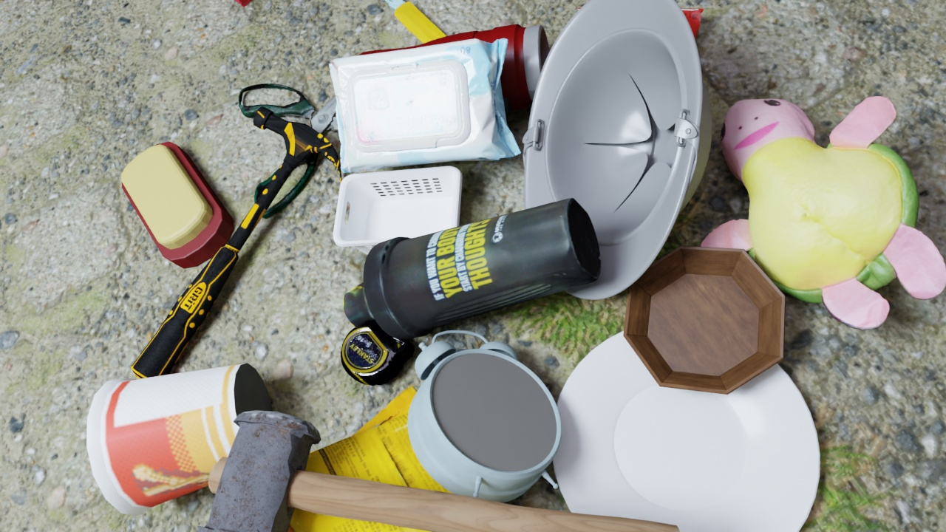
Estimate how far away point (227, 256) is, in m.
0.707
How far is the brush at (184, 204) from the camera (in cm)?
78.1
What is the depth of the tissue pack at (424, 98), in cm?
65.8
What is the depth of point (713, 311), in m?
0.555
